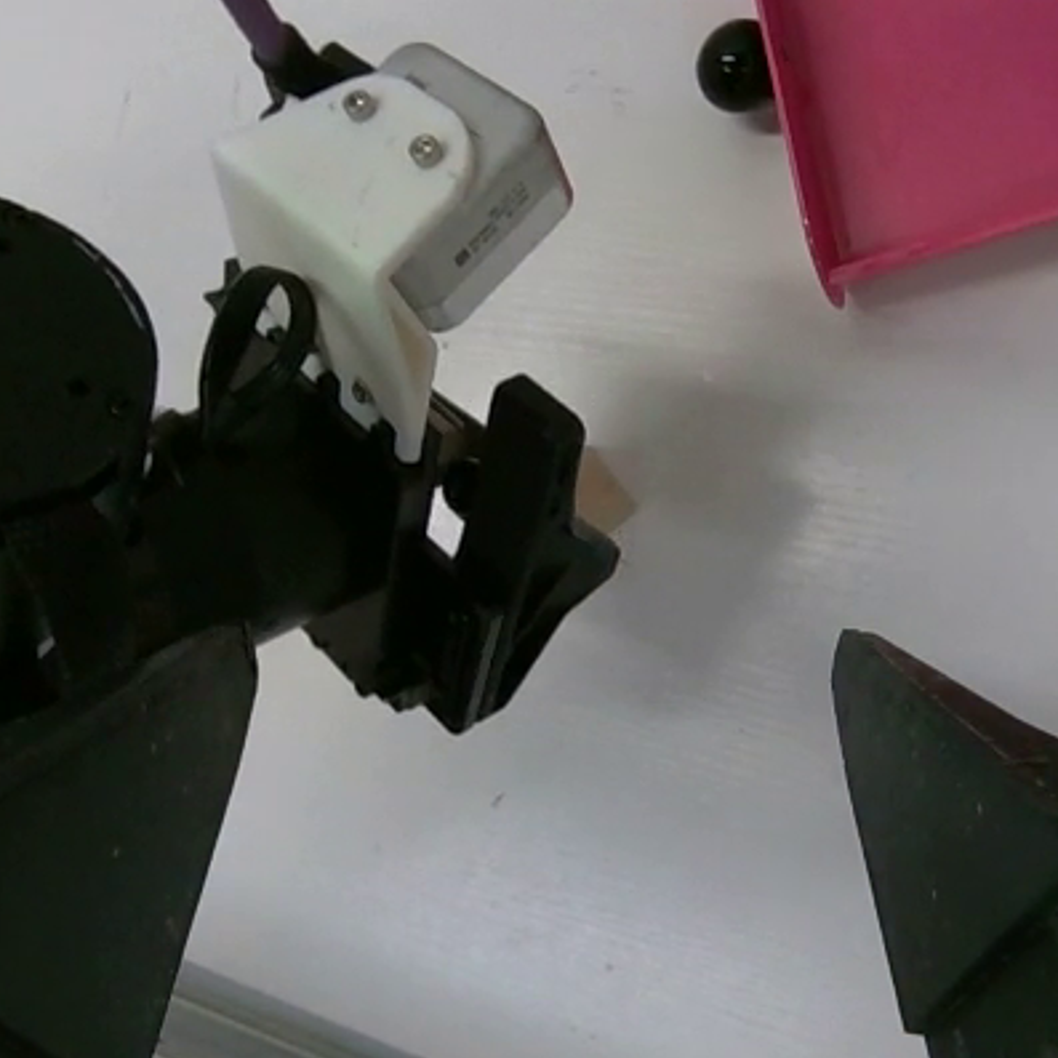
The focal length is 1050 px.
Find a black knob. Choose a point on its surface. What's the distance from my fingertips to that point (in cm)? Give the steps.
Where the fingertips would meet: at (536, 657), depth ≈ 14.9 cm
Black knob: at (734, 78), depth ≈ 34.7 cm
Forward = object depth - fingertip depth = 34.7 - 14.9 = 19.8 cm
Right of the fingertips ≈ 5.8 cm
Down from the fingertips ≈ -16.7 cm
Straight-line distance = sqrt(forward^2 + right^2 + down^2) = sqrt(19.8^2 + 5.8^2 + (-16.7)^2) = 26.5 cm
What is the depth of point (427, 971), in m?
0.410
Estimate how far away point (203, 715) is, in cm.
13.3
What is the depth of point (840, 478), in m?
0.360
